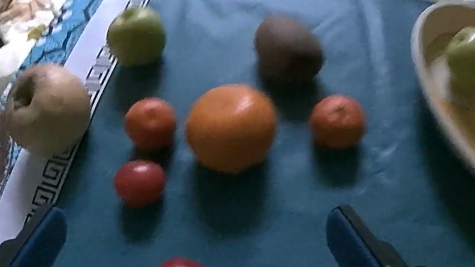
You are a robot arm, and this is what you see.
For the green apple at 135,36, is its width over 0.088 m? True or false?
false
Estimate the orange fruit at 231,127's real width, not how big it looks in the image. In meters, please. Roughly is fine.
0.05 m
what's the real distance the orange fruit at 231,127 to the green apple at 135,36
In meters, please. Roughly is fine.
0.12 m
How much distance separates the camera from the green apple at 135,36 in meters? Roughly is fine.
0.24 m
